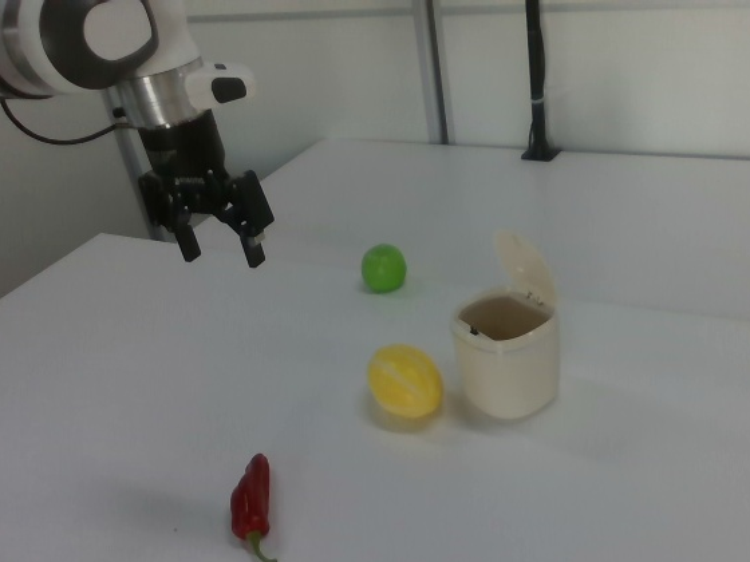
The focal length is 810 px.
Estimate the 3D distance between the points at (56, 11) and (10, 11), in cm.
4.5
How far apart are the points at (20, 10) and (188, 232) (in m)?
0.303
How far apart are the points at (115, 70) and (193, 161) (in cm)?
13.2
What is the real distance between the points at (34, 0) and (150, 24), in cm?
9.5
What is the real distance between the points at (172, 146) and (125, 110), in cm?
5.4
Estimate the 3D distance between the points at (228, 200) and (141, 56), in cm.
17.9
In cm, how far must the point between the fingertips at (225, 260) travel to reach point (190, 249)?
4.5
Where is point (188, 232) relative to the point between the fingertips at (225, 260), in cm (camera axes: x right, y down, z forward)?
-4.3, -3.2, 0.6
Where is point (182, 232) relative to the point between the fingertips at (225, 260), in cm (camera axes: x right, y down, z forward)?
-4.7, -3.1, -0.2
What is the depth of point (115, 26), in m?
0.675
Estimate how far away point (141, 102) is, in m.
0.761
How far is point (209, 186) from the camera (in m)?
0.829
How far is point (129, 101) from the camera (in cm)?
76.5
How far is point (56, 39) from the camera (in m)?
0.644
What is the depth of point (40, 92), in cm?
70.1
